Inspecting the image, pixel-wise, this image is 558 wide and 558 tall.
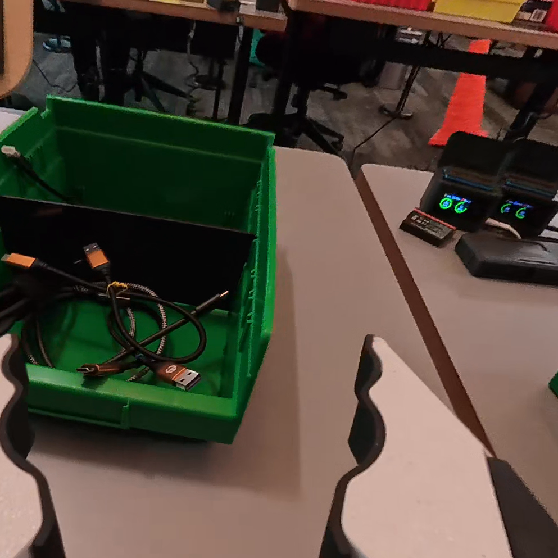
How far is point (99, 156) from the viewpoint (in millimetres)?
446

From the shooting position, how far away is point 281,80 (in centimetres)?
205.5

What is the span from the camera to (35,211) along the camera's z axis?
1.047 feet

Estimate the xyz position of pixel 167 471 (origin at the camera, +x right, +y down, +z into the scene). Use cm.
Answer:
(-6.9, 11.8, 25.4)

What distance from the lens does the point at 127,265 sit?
0.352m

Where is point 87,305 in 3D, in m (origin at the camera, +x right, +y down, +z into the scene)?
(-0.157, 0.022, 0.349)

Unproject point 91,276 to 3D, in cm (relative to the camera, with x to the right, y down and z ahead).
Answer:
(-15.4, -0.2, 35.2)

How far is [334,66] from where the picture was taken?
7.292ft

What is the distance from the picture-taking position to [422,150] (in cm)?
327.0

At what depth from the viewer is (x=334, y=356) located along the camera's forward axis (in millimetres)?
382

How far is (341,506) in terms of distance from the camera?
73mm

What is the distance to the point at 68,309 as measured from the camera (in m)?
0.341
